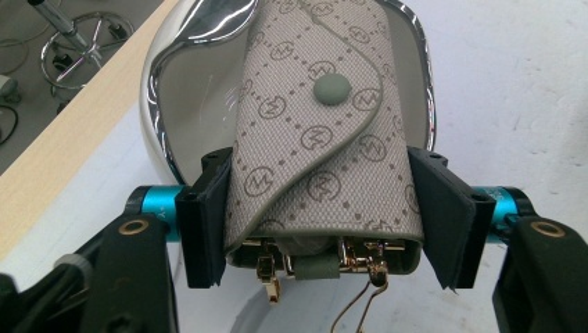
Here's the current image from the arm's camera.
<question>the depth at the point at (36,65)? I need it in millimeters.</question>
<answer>Along the camera's viewing axis, the point at (36,65) is 1108 mm out.</answer>
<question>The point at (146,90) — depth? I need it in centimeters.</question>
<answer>The point at (146,90) appears at a camera distance of 11.2 cm.</answer>
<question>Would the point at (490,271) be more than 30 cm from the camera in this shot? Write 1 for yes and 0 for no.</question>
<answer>0</answer>
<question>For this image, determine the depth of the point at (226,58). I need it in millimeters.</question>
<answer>In camera coordinates, the point at (226,58) has a depth of 135 mm.</answer>
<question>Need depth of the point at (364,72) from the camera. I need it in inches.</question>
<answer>The z-distance from the camera to the point at (364,72) is 3.3 in.</answer>
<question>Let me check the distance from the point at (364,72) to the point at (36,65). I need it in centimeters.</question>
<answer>The distance from the point at (364,72) to the point at (36,65) is 145.6 cm.</answer>
